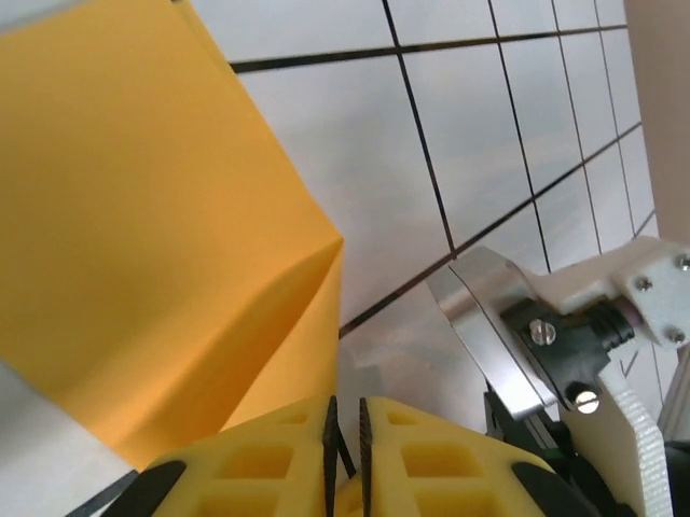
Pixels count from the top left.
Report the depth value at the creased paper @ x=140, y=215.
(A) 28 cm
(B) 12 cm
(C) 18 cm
B
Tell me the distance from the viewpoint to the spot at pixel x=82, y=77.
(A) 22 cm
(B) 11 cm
B
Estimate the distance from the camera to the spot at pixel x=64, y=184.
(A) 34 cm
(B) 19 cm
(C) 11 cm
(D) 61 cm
C
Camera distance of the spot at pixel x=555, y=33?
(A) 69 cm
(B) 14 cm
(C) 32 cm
C
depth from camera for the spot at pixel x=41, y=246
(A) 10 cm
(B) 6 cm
A
